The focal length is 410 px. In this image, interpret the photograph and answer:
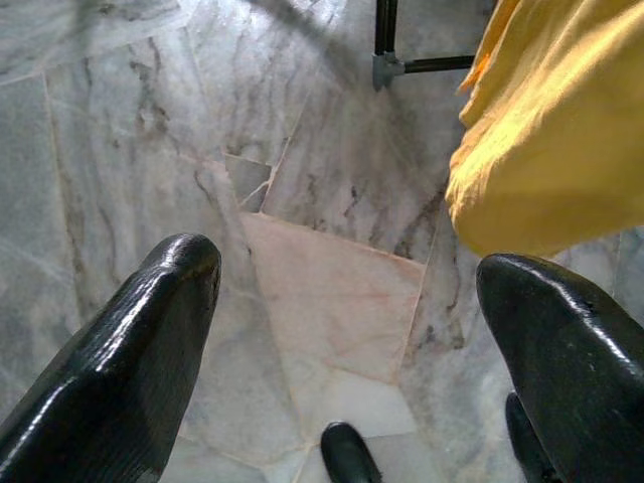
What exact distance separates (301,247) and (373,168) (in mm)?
192

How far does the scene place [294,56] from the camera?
791 mm

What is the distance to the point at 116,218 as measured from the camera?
702 mm

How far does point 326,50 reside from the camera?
2.601 ft

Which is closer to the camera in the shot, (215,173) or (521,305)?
(521,305)

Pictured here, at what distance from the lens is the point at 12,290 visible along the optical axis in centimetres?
67.0

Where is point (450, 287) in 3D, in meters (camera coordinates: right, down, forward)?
(0.205, 0.077, 0.661)

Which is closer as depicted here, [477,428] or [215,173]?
[477,428]

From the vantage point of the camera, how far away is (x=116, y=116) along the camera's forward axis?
76.4 centimetres

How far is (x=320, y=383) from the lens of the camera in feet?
2.043

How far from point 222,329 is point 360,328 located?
220 mm

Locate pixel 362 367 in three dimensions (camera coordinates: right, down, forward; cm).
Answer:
(5.9, 19.8, 62.8)

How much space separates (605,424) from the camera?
60mm

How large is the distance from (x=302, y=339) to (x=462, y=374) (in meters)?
0.254

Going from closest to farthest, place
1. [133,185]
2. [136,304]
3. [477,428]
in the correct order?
[136,304]
[477,428]
[133,185]

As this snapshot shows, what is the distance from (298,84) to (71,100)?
440 mm

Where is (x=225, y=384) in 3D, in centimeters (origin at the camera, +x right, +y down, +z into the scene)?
(-15.2, 22.3, 62.4)

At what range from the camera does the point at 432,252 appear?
677mm

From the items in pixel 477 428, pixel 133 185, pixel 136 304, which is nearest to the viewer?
pixel 136 304

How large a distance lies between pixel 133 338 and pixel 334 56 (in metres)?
0.819

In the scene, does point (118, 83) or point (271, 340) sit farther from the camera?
point (118, 83)

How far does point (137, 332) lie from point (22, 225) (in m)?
0.814

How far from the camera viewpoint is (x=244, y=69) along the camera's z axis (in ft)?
2.577
